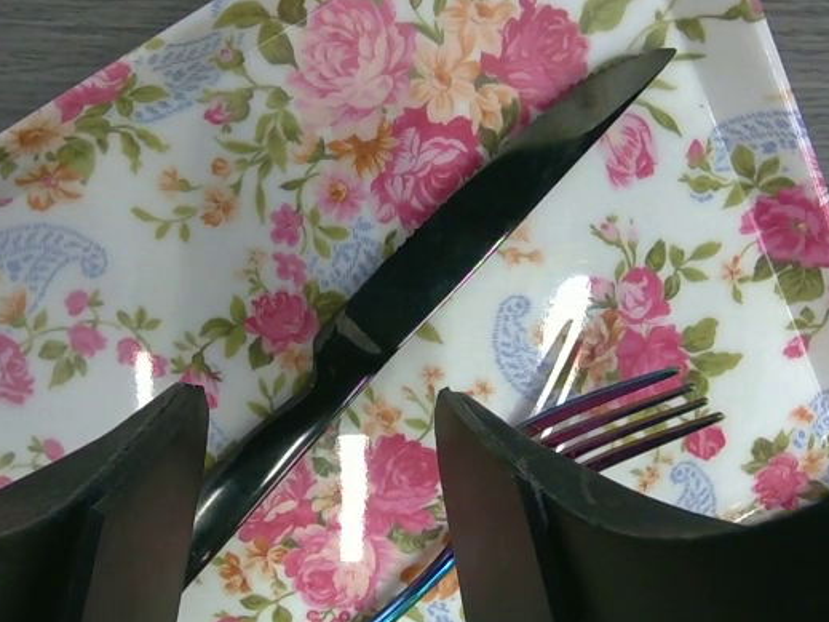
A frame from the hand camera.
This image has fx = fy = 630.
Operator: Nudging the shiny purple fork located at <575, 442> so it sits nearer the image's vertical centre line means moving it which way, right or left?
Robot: Left.
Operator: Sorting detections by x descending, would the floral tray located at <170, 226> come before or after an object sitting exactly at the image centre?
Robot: After.
